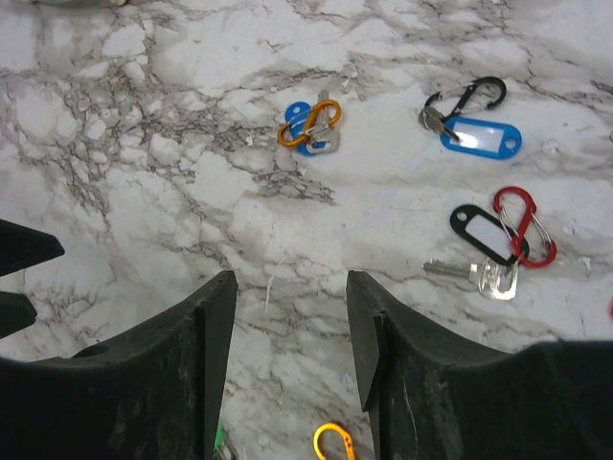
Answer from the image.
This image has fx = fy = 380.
Suppose the image is mirrored across its horizontal midline. Is the red clip at (523, 226) then right or left of centre?
1: right
2: left
1: right
Going by the picture, should the red clip at (523, 226) be shifted left or right to make it less off-centre?
1: right
2: left
2: left
With the camera's rightward direction counted as positive, is the sideways correction the gripper needs to line up with the black clip at (466, 95) negative or positive?
1: positive
2: negative
1: positive
